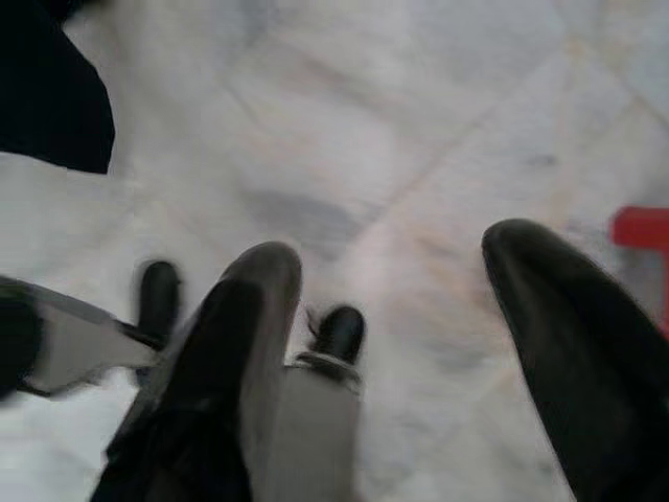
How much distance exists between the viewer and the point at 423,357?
0.65 metres

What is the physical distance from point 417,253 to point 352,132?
0.681 feet

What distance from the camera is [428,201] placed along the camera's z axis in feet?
2.09

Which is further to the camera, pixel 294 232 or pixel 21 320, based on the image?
pixel 294 232

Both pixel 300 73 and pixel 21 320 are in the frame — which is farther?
pixel 300 73

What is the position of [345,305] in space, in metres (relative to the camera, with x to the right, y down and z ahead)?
(0.015, 0.088, 0.645)

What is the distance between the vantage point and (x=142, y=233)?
64.6 centimetres

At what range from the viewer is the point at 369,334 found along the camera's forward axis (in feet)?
2.13

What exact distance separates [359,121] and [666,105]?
468 mm

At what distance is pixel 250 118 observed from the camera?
63.6 cm

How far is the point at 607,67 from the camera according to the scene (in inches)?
24.93

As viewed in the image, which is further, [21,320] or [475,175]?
[475,175]

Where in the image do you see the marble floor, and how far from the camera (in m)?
[345,126], 0.634 m

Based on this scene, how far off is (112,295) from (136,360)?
0.695 ft

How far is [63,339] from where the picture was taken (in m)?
0.40

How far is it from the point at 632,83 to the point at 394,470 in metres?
0.69

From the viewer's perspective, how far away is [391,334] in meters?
0.65

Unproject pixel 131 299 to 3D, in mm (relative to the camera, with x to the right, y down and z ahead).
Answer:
(-318, 80, 653)
